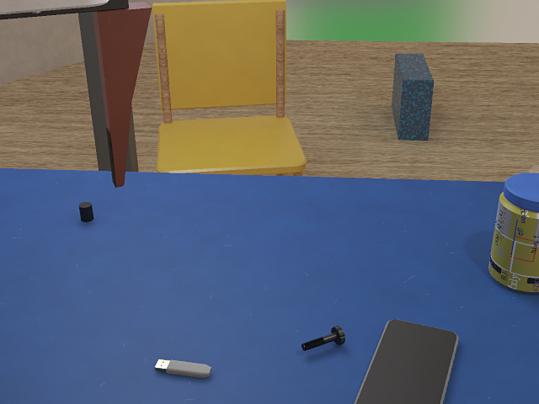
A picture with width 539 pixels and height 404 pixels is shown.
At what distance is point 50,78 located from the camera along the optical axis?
4359 mm

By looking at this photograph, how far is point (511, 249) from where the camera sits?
78.0cm

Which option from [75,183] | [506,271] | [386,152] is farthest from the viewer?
[386,152]

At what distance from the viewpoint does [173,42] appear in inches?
88.70

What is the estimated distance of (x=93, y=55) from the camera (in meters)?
2.405

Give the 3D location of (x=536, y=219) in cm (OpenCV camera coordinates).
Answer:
(28.3, 1.8, 75.0)

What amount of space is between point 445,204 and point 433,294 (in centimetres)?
22.6

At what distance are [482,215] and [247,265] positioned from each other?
0.341m

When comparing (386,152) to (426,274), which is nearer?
(426,274)

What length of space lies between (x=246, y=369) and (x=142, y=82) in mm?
3775

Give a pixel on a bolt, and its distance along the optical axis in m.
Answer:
(333, 337), 0.712 m

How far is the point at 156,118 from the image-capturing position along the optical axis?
12.215ft

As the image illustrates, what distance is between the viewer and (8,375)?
683mm

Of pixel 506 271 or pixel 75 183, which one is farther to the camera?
pixel 75 183

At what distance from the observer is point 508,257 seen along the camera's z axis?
30.99 inches

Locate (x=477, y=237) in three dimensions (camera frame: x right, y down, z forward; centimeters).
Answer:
(26.8, 4.6, 91.0)

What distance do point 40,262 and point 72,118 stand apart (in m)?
3.011

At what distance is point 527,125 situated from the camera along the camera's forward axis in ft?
11.736
